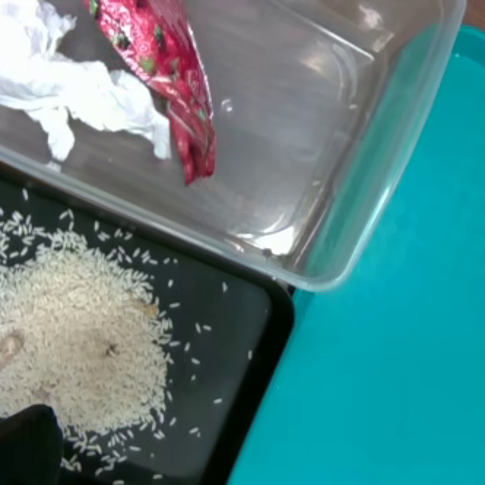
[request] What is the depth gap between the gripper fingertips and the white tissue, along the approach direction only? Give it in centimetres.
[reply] Around 22.3 centimeters.
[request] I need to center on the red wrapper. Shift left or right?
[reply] Left.
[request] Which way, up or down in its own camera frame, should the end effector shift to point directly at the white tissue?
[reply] Up.
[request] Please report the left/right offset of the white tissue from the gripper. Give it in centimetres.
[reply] Left by 13.6 centimeters.
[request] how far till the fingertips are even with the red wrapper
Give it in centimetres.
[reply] Around 24.6 centimeters.
